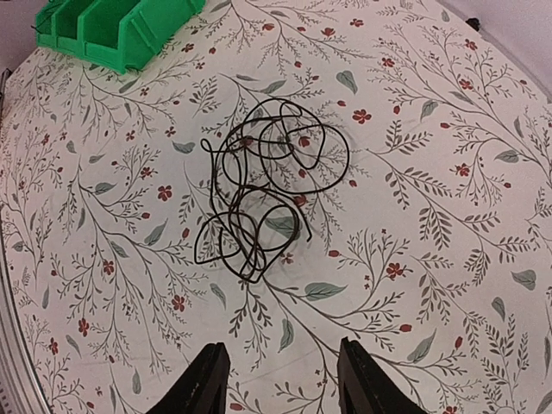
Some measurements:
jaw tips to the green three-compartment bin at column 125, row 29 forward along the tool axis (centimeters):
26.5
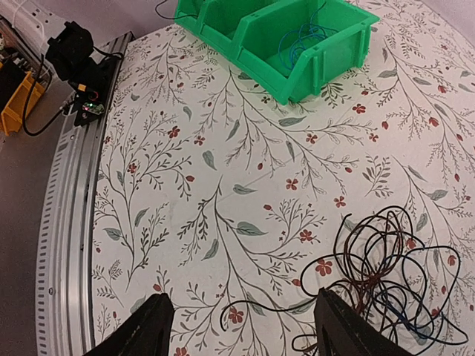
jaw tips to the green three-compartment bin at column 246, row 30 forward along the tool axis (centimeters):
29.6
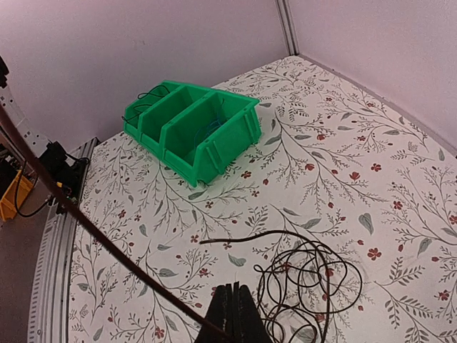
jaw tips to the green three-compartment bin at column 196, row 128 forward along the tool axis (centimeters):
41.1
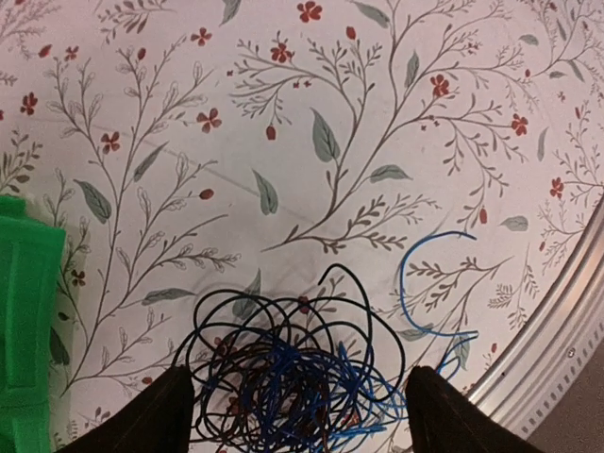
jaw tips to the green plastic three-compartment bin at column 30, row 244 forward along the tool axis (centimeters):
4.5
